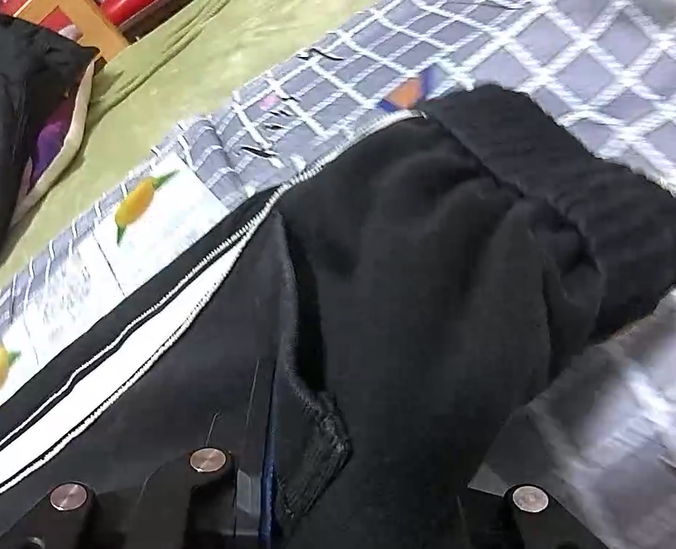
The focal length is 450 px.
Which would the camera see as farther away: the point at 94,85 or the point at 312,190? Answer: the point at 94,85
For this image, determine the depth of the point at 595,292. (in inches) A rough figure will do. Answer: around 4 inches
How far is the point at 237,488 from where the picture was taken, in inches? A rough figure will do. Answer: around 3 inches
